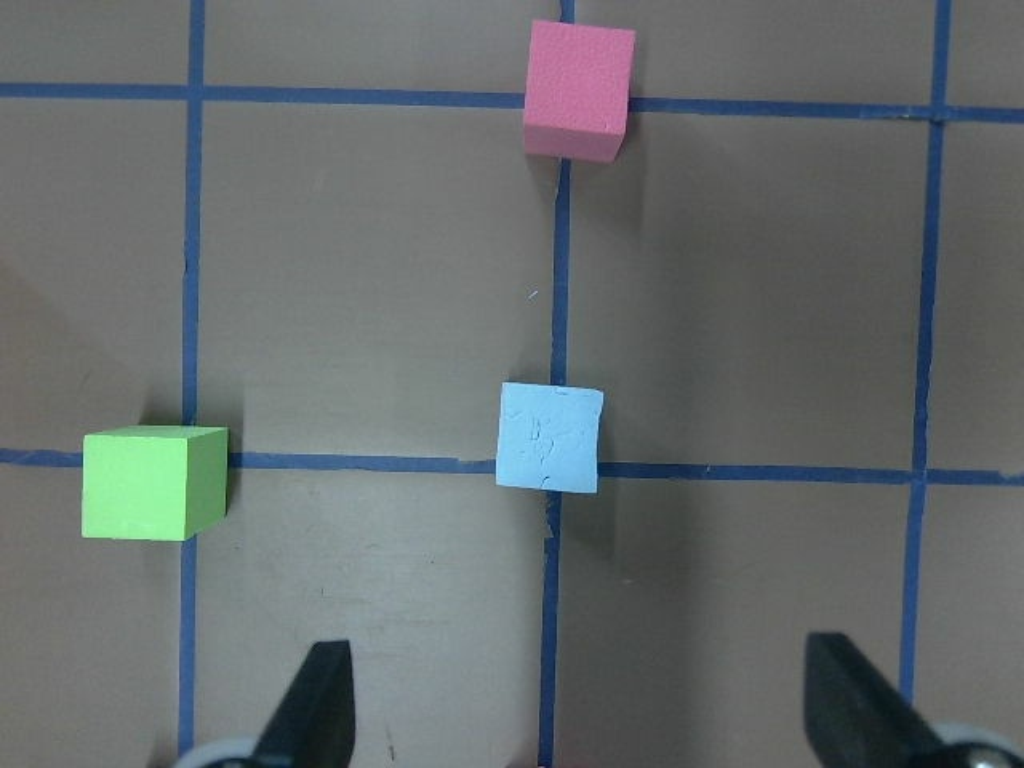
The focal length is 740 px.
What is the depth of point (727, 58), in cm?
47.7
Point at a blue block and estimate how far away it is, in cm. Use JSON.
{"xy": [549, 423], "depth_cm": 42.7}
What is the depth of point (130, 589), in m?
0.487
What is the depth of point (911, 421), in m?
0.486
